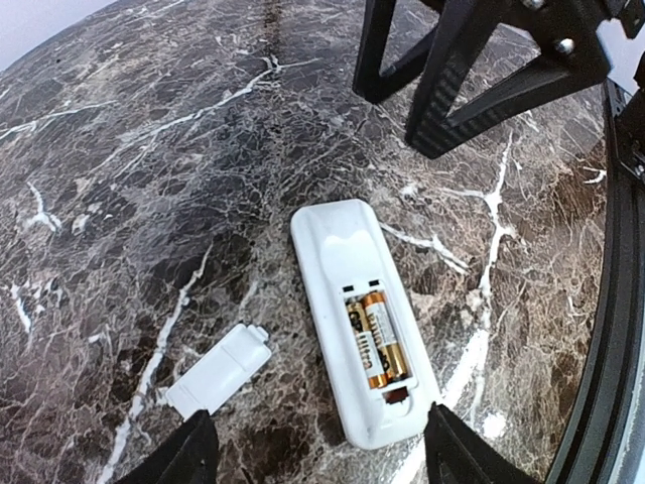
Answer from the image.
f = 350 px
Measured along the approach axis, the fingertips are short of the battery at (x=395, y=365) by 2.1 inches.
The off-center distance of the battery at (x=395, y=365) from the gripper centerline is 1.4 inches right.
